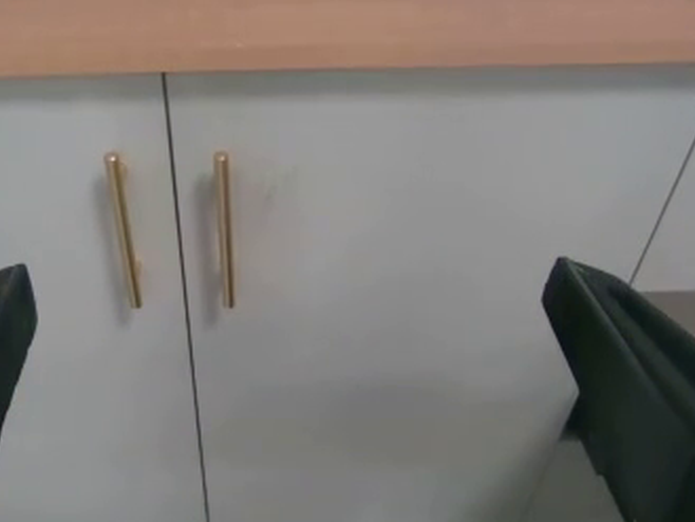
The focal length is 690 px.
Looking at this photo, what's the depth of the cupboard doors at pixel 417,309, in inches? Format: JSON Answer: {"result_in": 21.2}
As seen in the photo, which lies farther from the camera: the spot at pixel 624,250 or the spot at pixel 387,411? Format: JSON Answer: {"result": "spot at pixel 387,411"}
Quick one: depth of the spot at pixel 79,7, in inches? Format: JSON Answer: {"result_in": 16.4}
Tell me the distance from the viewpoint to the spot at pixel 39,474. (in inches) Format: JSON Answer: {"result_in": 25.1}
12 inches — is the spot at pixel 463,246 closer than that to the camera? Format: JSON Answer: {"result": false}
